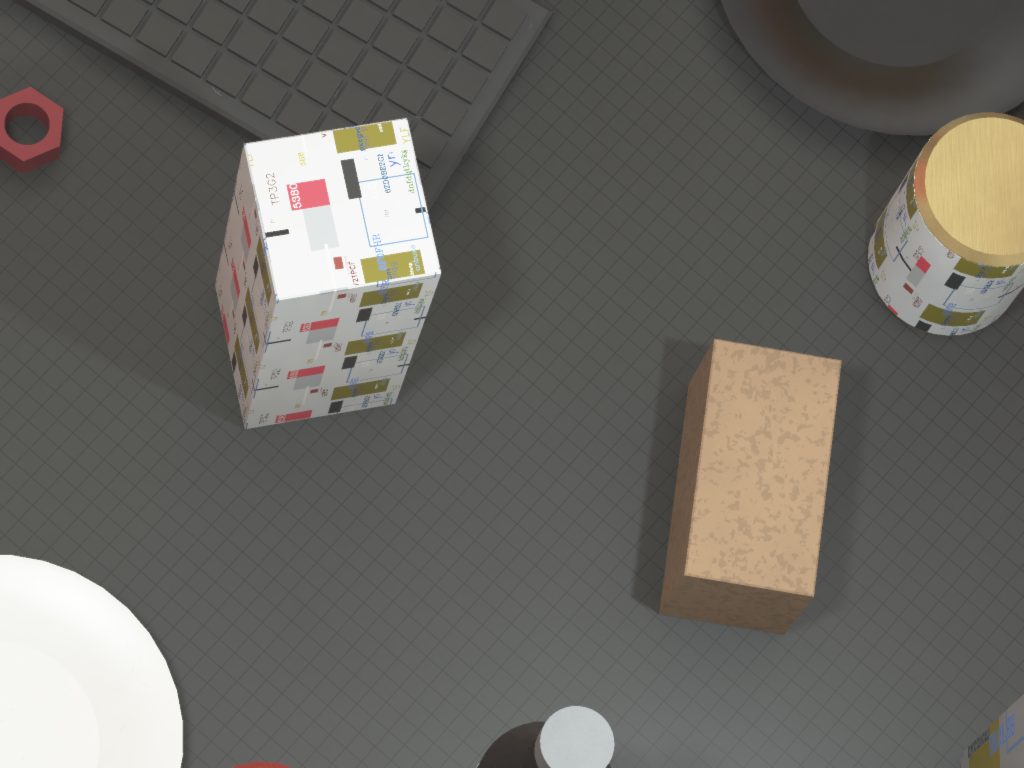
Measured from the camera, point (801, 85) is 208 centimetres away.
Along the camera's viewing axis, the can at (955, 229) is 197 centimetres out.
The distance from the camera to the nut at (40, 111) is 203 centimetres.
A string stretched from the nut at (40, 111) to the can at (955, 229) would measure 43 centimetres.
